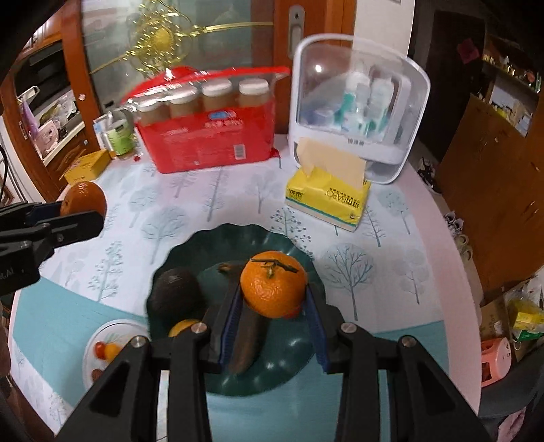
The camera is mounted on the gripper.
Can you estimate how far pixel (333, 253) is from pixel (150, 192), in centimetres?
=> approximately 39.6 cm
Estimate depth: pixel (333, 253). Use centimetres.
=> approximately 31.5 cm
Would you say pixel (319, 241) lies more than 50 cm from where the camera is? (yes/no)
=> no
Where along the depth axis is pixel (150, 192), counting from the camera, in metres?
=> approximately 0.398 m
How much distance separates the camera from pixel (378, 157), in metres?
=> approximately 0.343 m
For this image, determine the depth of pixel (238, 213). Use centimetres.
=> approximately 36.2 cm
